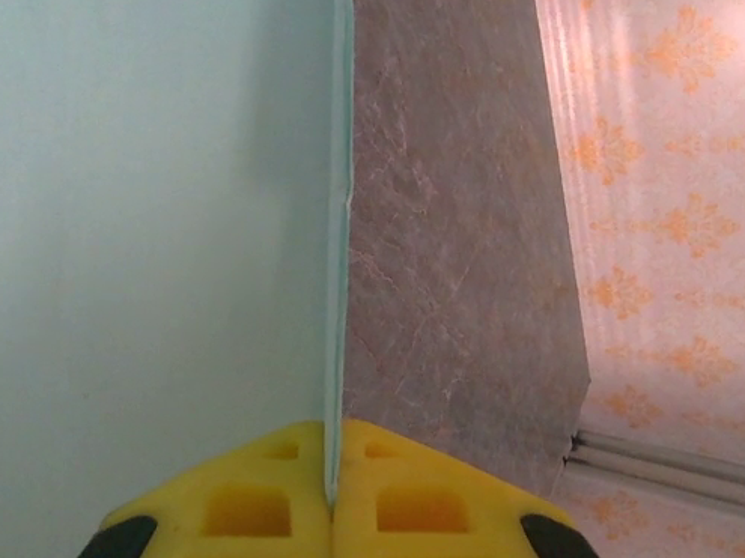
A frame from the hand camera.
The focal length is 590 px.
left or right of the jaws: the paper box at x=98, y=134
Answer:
Left, no doubt.
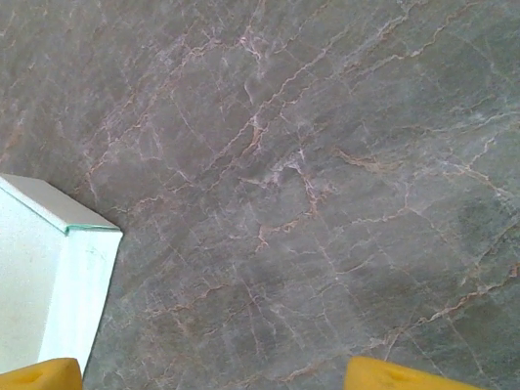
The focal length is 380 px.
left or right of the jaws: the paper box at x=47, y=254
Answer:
Left, no doubt.
